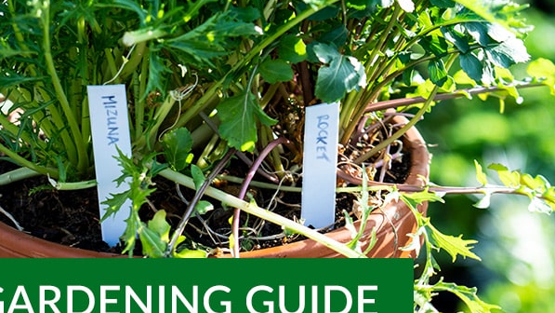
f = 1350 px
the white plant marker at (108, 153) real width ... 21 millimeters.
the terracotta pot at (22, 244) → the white plant marker at (108, 153) length ... 77 millimeters.
the terracotta pot at (22, 244) range from camera ... 820 millimeters.
